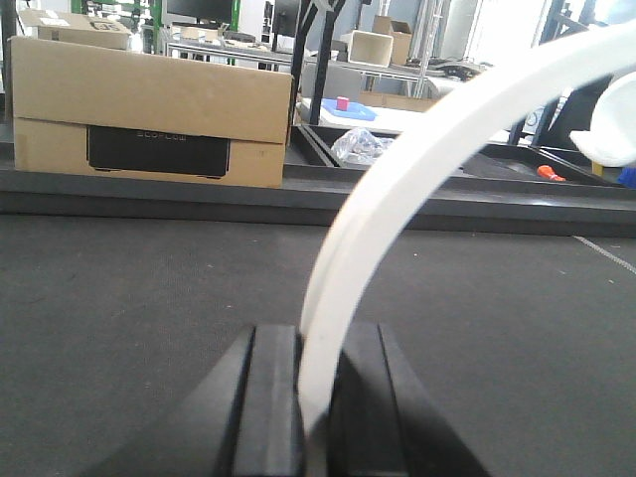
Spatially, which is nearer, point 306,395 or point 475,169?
point 306,395

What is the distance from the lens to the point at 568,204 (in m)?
1.25

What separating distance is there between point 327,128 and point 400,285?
4.062 feet

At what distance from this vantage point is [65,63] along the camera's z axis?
813mm

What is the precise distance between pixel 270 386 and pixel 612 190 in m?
1.54

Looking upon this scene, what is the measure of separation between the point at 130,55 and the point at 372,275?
552 millimetres

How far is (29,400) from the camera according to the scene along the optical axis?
504 mm

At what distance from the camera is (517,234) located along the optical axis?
44.71 inches

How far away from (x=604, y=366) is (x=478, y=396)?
23.9 cm

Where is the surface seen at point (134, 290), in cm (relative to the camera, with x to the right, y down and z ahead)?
(-24.7, 10.5, 70.8)

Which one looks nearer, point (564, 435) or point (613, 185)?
point (564, 435)

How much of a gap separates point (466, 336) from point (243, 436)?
713 millimetres

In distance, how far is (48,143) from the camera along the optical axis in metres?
0.85

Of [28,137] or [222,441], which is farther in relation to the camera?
[28,137]

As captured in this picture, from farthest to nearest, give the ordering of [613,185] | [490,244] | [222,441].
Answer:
[613,185] > [490,244] > [222,441]

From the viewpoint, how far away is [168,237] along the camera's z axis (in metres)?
0.87

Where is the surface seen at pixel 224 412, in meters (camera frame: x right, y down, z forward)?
(-0.013, 0.032, 0.080)

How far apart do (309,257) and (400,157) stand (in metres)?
0.79

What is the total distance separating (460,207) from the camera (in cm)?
107.0

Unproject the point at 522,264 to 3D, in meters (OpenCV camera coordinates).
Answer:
(0.430, 0.095, 0.988)

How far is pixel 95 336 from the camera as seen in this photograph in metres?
0.61

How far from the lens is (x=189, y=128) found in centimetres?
89.4

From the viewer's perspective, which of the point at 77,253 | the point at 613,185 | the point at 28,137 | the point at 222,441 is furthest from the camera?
the point at 613,185
